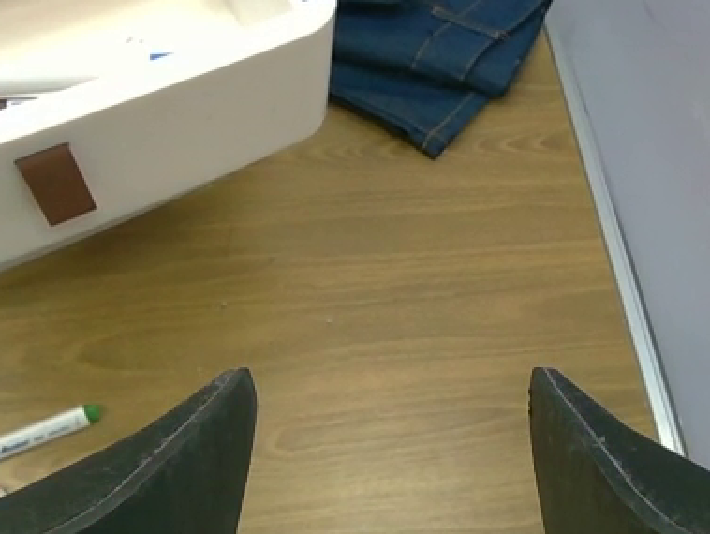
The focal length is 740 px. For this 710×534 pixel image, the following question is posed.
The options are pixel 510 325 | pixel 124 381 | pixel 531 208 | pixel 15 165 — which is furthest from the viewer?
pixel 531 208

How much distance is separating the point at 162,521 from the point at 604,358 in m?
0.445

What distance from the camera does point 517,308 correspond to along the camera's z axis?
1.667ft

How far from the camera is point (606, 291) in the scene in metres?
0.519

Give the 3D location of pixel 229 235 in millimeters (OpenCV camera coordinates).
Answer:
(-86, -22, 518)

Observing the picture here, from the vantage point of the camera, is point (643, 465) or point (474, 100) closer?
point (643, 465)

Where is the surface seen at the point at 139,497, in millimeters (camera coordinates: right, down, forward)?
(-26, 28, 89)

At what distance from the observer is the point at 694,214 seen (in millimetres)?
509

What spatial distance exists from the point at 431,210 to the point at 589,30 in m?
0.253

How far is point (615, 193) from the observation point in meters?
0.616

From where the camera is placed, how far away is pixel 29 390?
1.505 feet

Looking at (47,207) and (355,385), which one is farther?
(355,385)

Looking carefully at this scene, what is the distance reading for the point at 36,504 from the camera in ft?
0.277

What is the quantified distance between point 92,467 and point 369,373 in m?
0.386

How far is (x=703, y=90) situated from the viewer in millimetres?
494

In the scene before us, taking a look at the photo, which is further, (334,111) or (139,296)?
(334,111)

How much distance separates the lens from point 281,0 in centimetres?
32.5

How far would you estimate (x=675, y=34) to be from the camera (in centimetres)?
52.4

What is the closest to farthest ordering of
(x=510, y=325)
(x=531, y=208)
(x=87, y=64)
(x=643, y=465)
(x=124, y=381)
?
1. (x=643, y=465)
2. (x=87, y=64)
3. (x=124, y=381)
4. (x=510, y=325)
5. (x=531, y=208)

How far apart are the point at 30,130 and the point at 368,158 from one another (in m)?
0.307

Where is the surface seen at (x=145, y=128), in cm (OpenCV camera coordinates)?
(-8.4, -5.6, 30.5)

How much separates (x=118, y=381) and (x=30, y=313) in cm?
7.4

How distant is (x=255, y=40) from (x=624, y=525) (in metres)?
0.268
